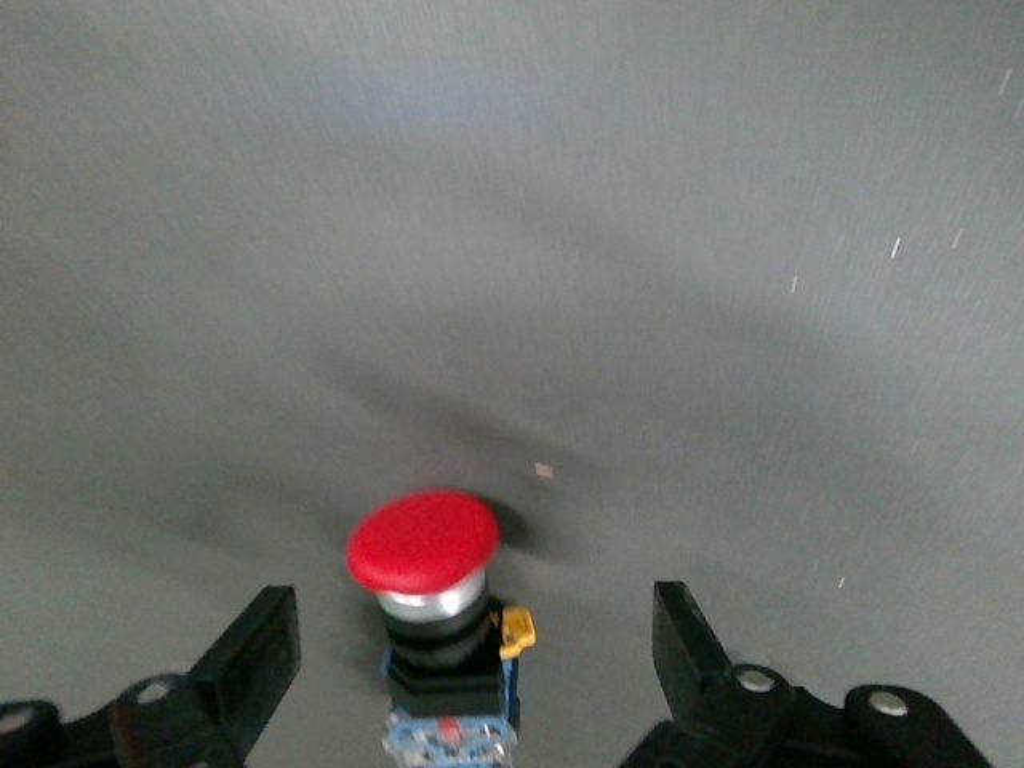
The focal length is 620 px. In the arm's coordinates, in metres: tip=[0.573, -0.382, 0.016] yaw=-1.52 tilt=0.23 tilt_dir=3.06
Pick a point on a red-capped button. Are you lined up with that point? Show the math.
Red-capped button: pixel (421, 543)
Where the gripper would land: (478, 623)
Gap right in the picture ≈ -0.014 m
Gap up in the picture ≈ 0.024 m
Picture right, in the arm's axes = (cos(yaw), sin(yaw)) = (cos(-1.52), sin(-1.52)) = (0.051, -0.999)
Picture up, in the arm's axes = (-sin(yaw), cos(yaw)) = (0.999, 0.051)
Move = gap right * picture right + gap up * picture up = -0.014 * (0.051, -0.999) + 0.024 * (0.999, 0.051) = (0.023, 0.015) m
New position = tip + move = (0.573, -0.382) + (0.023, 0.015) = (0.596, -0.367) m
Distance to move = sqrt(0.023^2 + 0.015^2) = 0.027 m
Lined up (within 0.02 m)? 0.027 >= 0.02, so no
